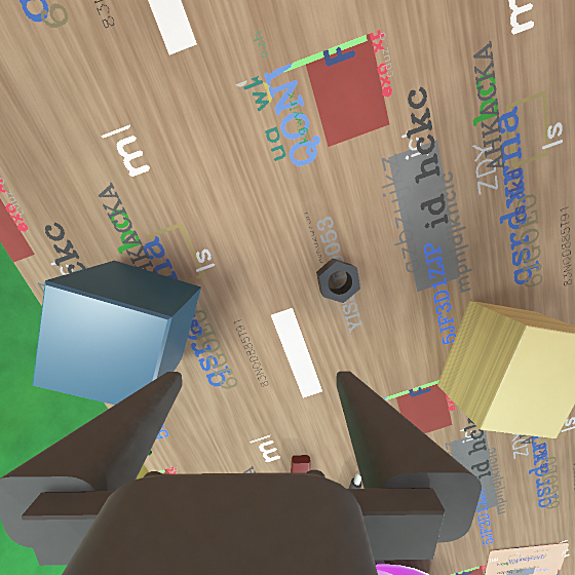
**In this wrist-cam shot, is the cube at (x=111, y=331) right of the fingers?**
nope

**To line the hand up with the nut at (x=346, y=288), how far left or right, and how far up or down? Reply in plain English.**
Needs 55 millimetres right and 20 millimetres up to point at the nut at (x=346, y=288).

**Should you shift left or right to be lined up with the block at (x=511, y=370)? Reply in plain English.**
right

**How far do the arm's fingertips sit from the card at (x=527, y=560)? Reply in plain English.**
It measures 402 millimetres.

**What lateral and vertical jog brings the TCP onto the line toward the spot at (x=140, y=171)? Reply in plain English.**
Roughly 78 millimetres left and 95 millimetres up.

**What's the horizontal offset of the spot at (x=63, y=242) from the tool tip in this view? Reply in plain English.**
133 millimetres left, more or less.

